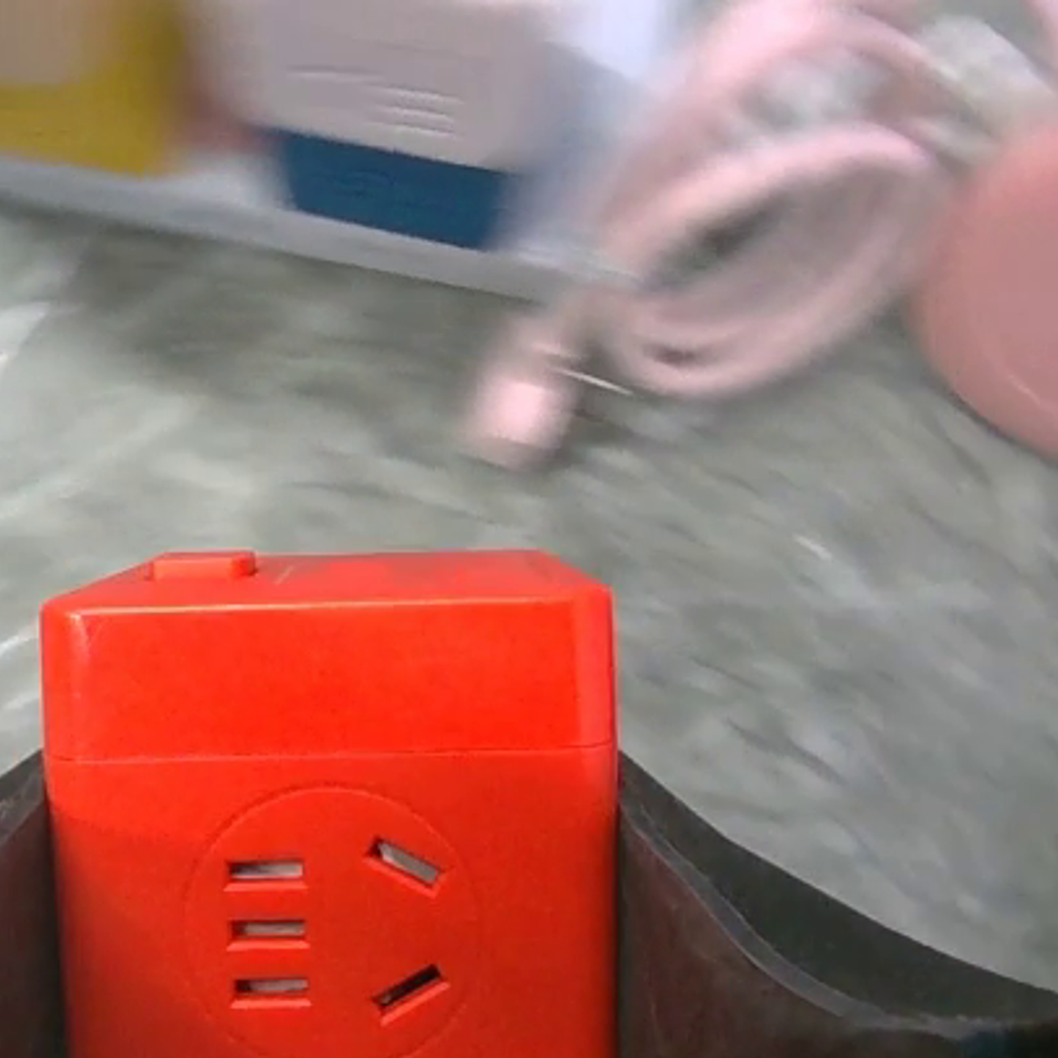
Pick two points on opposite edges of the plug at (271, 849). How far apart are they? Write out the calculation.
Actual size ~ 5.7 cm
Edge pixels: (56, 849), (613, 849)
Apparent size = 613 - 56 = 557 px
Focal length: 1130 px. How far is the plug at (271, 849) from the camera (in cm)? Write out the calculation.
Depth = focal length * actual size / apparent size = 1130 * 5.7 / 557 = 11.6 cm
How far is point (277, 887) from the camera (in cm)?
11.5
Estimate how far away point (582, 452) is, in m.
0.302
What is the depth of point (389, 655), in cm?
11.2
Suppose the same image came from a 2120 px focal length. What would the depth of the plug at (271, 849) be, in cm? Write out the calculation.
Depth = focal length * actual size / apparent size = 2120 * 5.7 / 557 = 21.7 cm
